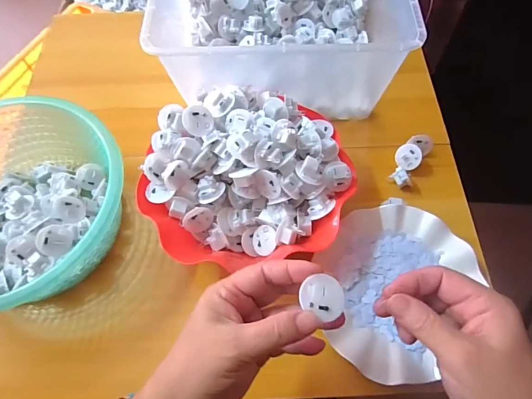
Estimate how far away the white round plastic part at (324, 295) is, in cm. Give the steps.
Endpoints: (322, 273), (323, 323)
Physical span ≈ 3.5 cm
Span in the image = √((323 − 322)² + (323 − 273)²) = 50 px
Focal length ≈ 370 px
Distance from the camera = focal length × physical span ÷ span in the image = 370 × 3.5 ÷ 50 = 25.9 cm
